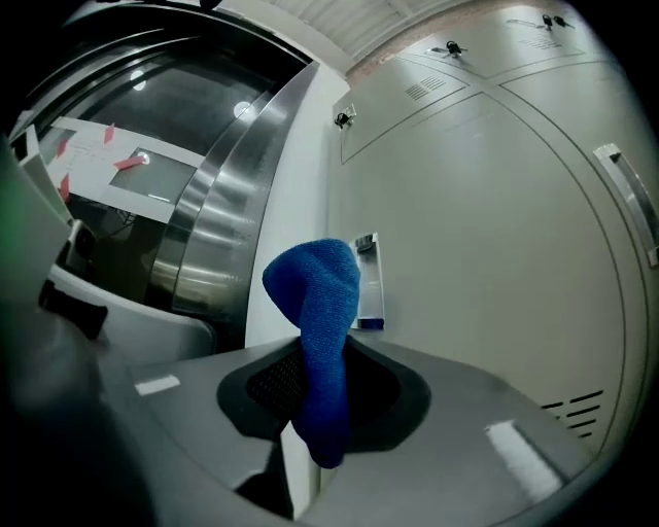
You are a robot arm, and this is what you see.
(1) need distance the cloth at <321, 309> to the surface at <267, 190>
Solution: ~19.4 cm
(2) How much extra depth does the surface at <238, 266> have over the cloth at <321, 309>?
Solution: ~7.0 cm
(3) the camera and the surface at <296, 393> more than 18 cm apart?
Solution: no
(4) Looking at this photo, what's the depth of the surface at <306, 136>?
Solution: ~32.7 cm
